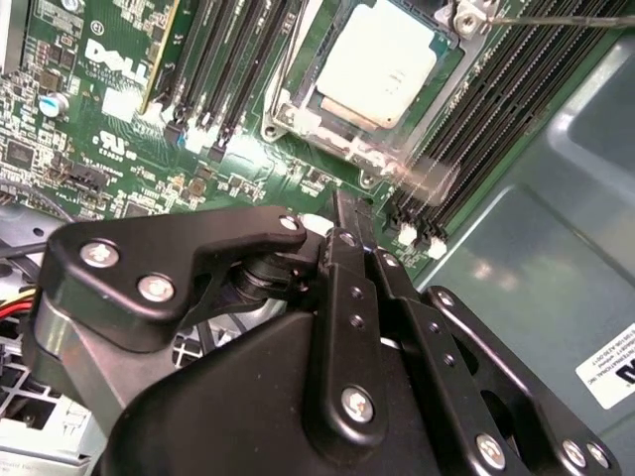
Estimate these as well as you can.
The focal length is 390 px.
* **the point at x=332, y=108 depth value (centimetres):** 17.7
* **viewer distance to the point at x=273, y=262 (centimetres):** 10.8
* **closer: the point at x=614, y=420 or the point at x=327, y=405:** point at x=327, y=405
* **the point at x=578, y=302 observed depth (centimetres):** 14.7
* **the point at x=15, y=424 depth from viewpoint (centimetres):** 18.2
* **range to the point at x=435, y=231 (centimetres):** 21.1
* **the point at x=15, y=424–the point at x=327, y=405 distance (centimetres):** 19.7
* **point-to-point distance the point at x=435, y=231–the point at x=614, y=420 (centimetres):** 11.2
